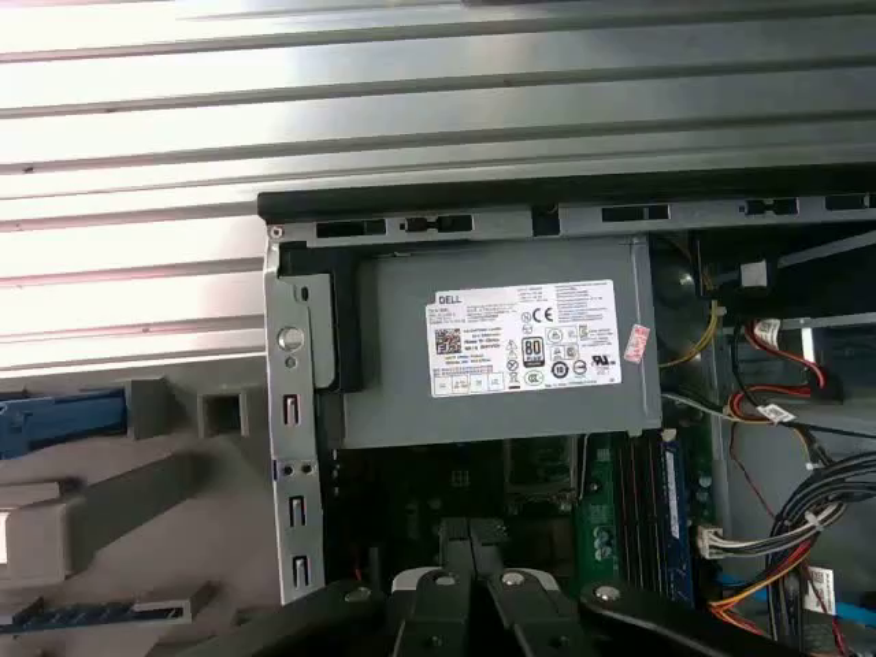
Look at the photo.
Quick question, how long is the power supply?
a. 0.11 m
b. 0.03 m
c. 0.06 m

a.

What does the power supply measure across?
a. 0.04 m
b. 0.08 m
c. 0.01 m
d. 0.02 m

b.

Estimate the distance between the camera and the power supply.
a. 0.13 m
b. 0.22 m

b.

